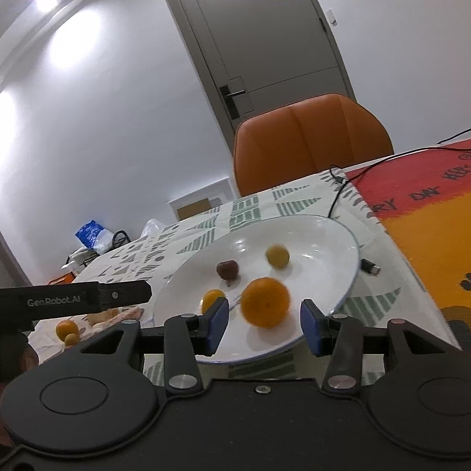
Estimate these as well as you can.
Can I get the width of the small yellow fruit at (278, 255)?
23mm.
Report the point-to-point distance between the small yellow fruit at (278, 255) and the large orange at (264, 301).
102mm.
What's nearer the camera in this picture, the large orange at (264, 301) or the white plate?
The large orange.
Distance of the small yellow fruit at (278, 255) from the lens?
282mm.
